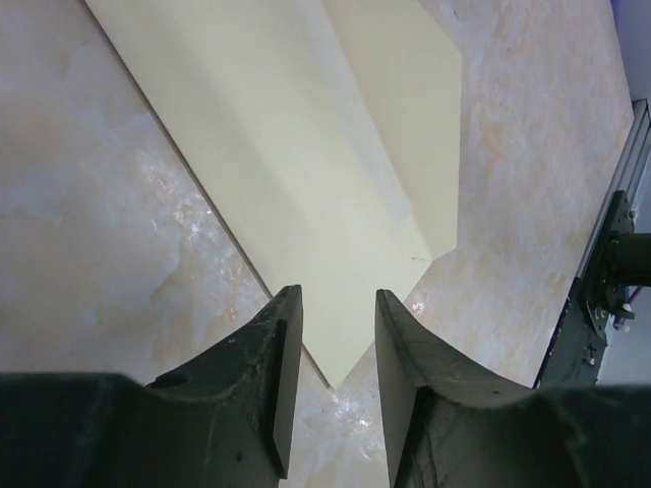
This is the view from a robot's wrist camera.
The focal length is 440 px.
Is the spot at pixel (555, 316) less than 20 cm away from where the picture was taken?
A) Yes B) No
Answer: B
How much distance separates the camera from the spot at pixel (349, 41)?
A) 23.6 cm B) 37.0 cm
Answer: A
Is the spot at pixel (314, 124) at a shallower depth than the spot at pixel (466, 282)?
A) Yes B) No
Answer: A
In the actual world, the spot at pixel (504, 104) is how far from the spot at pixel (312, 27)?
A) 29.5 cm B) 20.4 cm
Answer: B
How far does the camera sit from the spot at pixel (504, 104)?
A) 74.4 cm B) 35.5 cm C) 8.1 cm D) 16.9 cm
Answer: B
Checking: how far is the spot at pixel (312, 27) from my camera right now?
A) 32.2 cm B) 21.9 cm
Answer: B
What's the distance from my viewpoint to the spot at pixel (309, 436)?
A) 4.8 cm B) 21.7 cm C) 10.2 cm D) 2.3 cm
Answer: B
